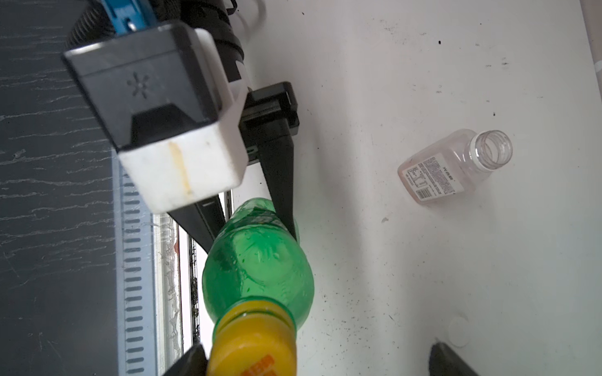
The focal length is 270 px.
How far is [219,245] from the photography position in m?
0.154

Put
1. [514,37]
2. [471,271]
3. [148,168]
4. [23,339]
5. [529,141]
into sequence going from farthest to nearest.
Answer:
[514,37] > [529,141] > [471,271] > [23,339] > [148,168]

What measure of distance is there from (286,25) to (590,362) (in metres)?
0.711

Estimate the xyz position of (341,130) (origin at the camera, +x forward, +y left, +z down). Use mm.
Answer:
(415, -63, -81)

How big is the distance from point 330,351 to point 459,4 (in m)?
0.581

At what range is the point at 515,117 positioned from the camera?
465mm

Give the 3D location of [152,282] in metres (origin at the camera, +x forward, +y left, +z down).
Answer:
(0.347, 0.182, 0.109)

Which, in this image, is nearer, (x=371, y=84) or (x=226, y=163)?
(x=226, y=163)

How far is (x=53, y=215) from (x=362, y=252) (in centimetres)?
38.7

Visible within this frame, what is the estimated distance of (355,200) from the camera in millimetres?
400

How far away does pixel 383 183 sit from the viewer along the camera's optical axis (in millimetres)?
410

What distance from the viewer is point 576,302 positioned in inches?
16.79

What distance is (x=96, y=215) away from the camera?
0.349 meters

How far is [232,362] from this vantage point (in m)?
0.085

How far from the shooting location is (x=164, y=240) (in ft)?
1.169

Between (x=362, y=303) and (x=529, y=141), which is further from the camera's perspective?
(x=529, y=141)

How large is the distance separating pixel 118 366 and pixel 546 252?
64.5cm

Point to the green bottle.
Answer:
(258, 273)
